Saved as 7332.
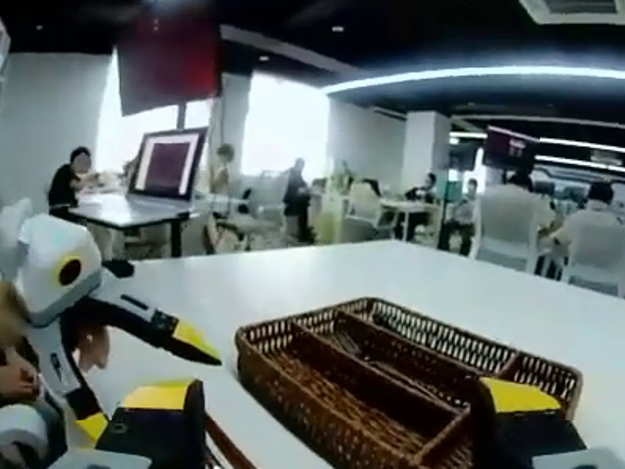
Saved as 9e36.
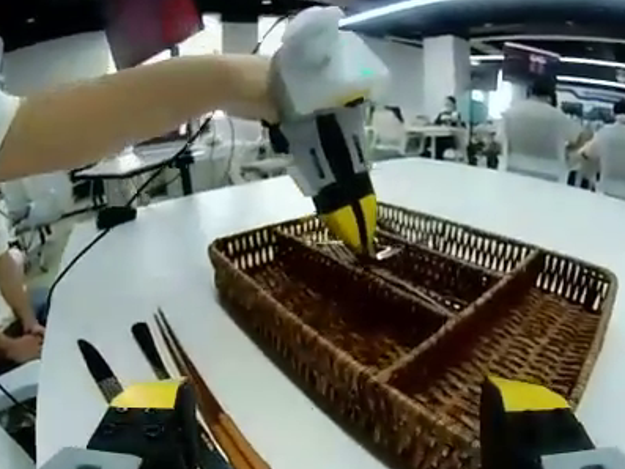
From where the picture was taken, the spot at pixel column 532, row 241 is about 423 mm away.
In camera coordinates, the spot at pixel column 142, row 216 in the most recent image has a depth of 681 mm.
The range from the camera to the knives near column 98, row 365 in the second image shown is 229 mm.
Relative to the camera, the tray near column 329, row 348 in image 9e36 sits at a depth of 183 mm.
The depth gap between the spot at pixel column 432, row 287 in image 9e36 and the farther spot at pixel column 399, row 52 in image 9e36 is 4780 mm.
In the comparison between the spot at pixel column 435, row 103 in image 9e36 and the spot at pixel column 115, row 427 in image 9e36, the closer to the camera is the spot at pixel column 115, row 427 in image 9e36.
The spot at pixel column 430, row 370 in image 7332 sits 350 mm from the camera.
